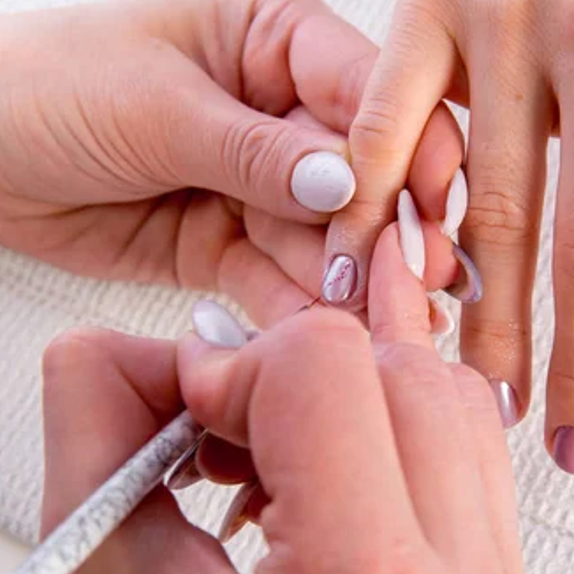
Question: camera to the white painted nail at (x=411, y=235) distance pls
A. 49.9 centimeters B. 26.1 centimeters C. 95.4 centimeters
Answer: B

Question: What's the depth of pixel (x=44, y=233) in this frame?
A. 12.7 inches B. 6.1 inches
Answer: A

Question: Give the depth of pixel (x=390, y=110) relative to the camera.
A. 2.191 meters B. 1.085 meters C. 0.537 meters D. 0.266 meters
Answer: D

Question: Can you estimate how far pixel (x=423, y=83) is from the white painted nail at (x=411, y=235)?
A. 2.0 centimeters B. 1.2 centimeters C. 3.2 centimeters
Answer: C

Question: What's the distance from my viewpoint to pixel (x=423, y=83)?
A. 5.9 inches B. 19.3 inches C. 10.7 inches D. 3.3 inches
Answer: C

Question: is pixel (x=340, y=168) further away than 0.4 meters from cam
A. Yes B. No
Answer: B

